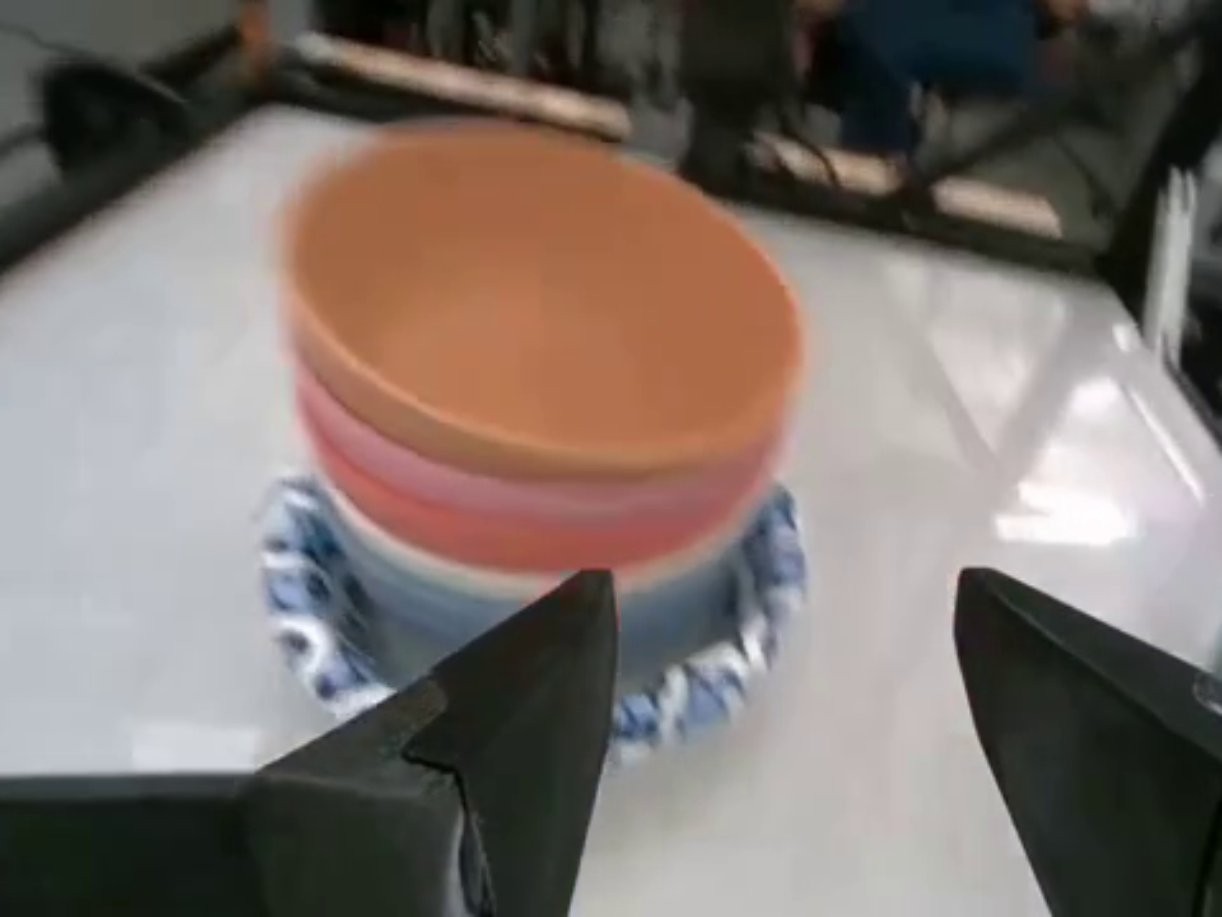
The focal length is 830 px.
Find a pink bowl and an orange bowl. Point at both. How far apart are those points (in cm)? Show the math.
Pink bowl: pixel (688, 492), depth ≈ 21.4 cm
Orange bowl: pixel (546, 317), depth ≈ 27.6 cm
Difference in the image plane ≈ 7.5 cm
Depth difference = 27.6 - 21.4 = 6.2 cm
Straight-line distance = sqrt(difference in the image plane^2 + depth difference^2) = sqrt(7.5^2 + 6.2^2) = 9.7 cm
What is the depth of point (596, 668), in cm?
9.2
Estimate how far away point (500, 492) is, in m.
0.198
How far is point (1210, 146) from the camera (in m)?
0.629
